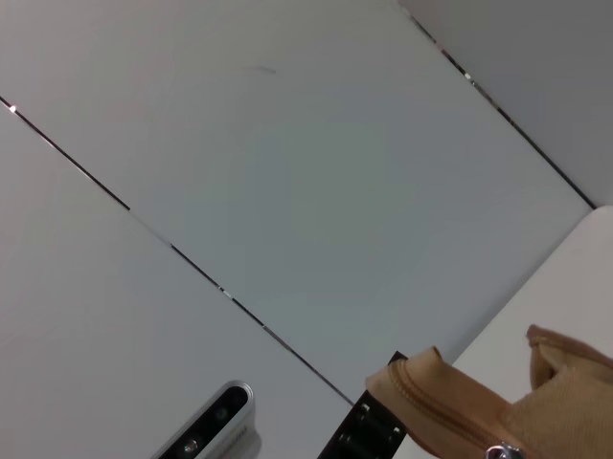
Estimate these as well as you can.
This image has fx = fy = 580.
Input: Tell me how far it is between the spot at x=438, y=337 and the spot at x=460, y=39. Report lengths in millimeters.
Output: 377
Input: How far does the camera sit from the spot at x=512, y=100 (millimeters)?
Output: 710
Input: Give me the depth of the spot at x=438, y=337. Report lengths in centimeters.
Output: 77.3
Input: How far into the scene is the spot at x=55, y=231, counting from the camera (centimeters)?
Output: 68.7
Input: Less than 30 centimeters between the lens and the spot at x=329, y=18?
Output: Nope.
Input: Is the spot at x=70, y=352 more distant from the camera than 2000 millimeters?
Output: Nope.
